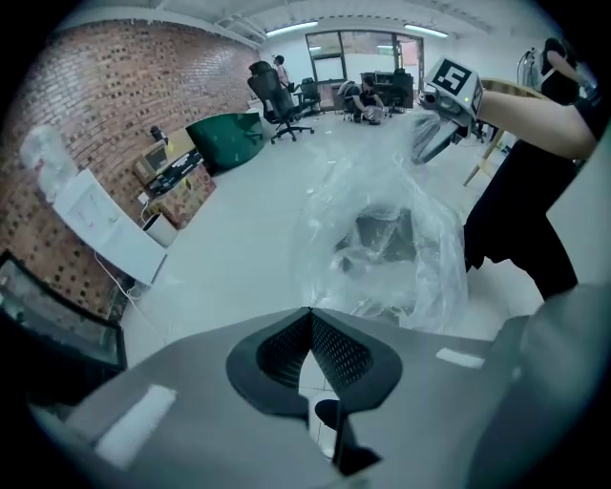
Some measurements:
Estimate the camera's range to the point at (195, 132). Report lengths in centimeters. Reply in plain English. About 102.5 centimetres from the camera.
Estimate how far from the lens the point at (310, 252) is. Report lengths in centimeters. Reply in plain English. That's 64.3 centimetres.
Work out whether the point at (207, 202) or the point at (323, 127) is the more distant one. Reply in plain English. The point at (323, 127) is deeper.
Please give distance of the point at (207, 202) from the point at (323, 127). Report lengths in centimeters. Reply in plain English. Around 217.3 centimetres, point to point.
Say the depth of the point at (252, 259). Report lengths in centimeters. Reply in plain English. That's 67.8 centimetres.
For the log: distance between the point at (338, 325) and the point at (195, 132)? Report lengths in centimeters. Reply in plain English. roughly 187.5 centimetres
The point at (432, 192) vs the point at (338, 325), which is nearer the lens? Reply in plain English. The point at (338, 325) is closest.
